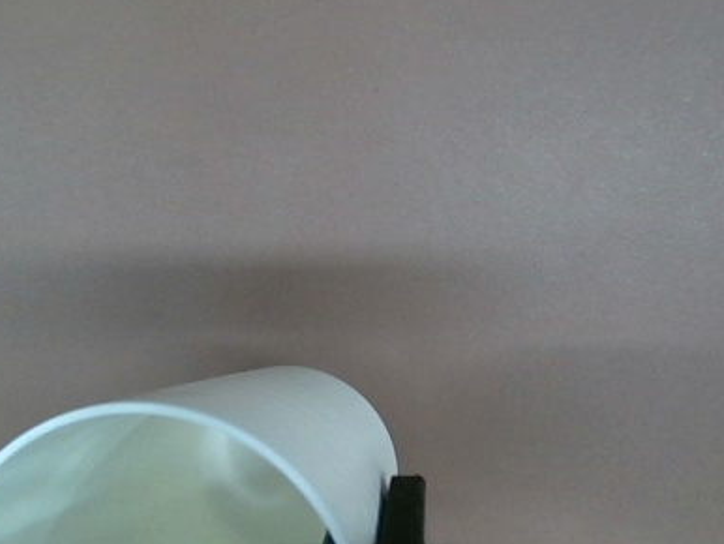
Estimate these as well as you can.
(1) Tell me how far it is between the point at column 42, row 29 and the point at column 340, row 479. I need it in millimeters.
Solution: 236 millimeters.
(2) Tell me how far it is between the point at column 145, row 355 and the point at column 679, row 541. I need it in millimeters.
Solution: 221 millimeters.
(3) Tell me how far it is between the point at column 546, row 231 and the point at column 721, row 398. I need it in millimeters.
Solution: 93 millimeters.
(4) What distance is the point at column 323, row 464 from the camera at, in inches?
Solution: 5.6 inches.
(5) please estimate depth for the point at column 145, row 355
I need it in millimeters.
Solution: 297 millimeters.
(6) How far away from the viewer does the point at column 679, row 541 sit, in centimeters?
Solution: 27.3 centimeters.
